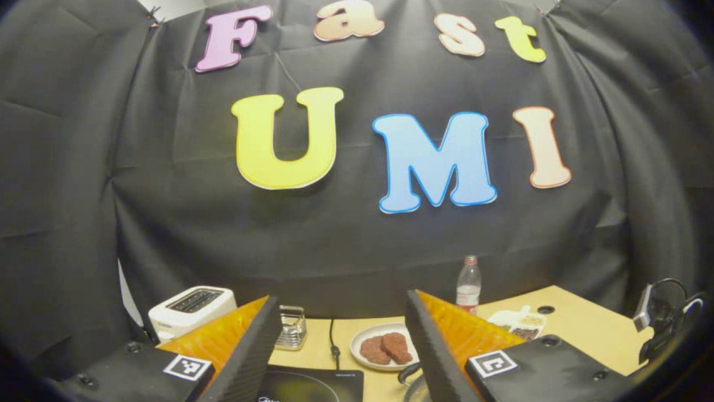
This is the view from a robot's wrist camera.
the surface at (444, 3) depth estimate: 783 mm.
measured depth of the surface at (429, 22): 778 mm.
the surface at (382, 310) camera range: 759 mm.
